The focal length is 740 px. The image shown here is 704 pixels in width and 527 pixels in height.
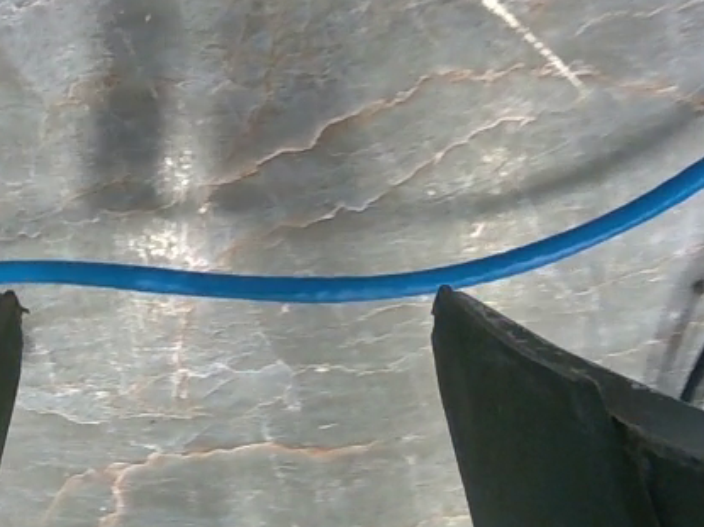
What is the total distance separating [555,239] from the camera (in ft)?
0.66

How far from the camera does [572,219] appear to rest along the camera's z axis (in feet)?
0.68

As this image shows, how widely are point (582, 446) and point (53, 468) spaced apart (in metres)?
0.18

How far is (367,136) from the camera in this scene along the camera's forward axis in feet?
0.63

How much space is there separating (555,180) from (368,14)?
6.6 centimetres

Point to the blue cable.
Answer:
(270, 282)

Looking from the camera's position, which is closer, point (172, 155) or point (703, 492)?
point (703, 492)

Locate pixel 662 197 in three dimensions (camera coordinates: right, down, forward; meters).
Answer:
(0.076, -0.017, 0.196)

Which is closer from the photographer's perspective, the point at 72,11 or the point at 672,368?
the point at 72,11

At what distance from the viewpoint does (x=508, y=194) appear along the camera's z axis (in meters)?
0.20

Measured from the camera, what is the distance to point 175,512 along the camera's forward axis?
232 mm

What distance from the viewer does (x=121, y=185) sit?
190 millimetres

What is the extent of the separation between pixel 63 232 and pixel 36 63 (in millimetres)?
46

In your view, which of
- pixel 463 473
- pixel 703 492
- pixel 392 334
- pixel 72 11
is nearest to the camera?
pixel 703 492

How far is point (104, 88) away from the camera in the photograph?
0.18 m

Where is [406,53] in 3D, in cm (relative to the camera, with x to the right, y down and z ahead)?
(1.3, -5.3, 18.5)

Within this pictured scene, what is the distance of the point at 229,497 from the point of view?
0.760 ft
